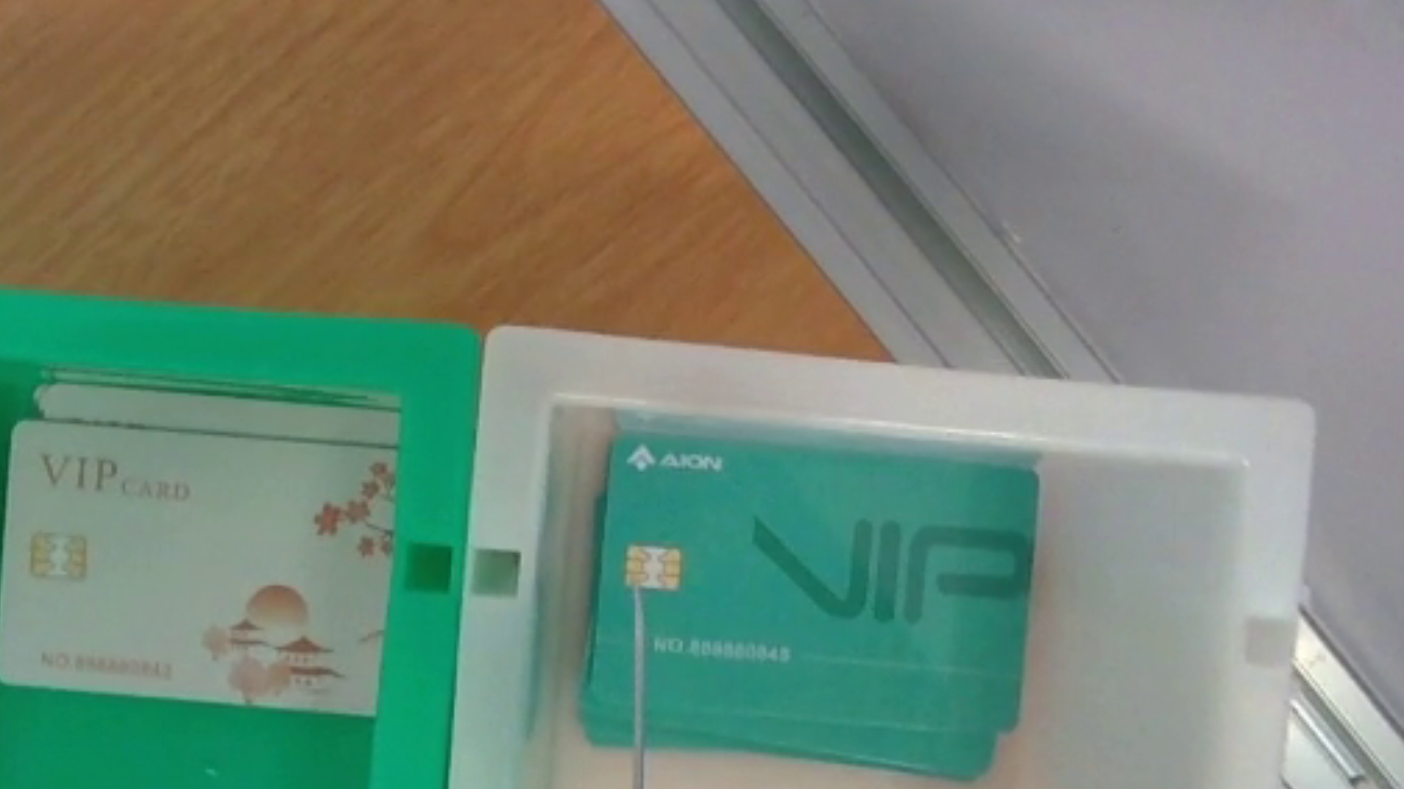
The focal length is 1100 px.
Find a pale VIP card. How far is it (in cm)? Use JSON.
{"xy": [179, 564], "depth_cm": 22.0}
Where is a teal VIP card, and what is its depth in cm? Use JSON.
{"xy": [837, 586], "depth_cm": 21.8}
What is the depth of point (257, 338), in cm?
15.6
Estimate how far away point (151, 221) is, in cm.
23.4
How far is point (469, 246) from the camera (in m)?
0.234
